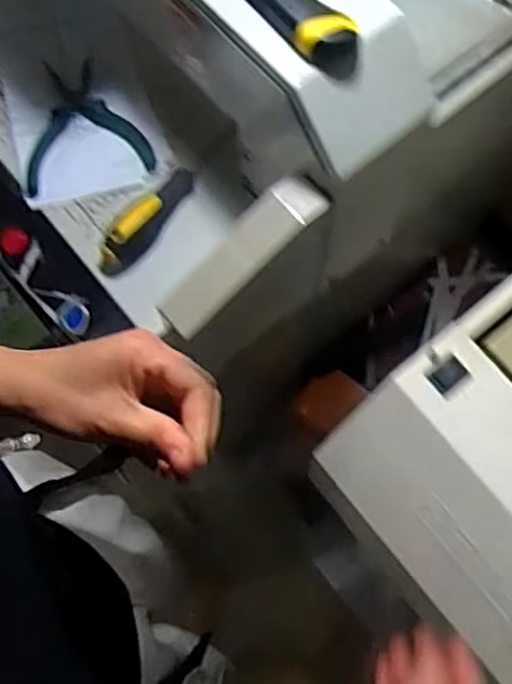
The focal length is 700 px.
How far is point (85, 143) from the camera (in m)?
0.650
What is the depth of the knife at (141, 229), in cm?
61.9
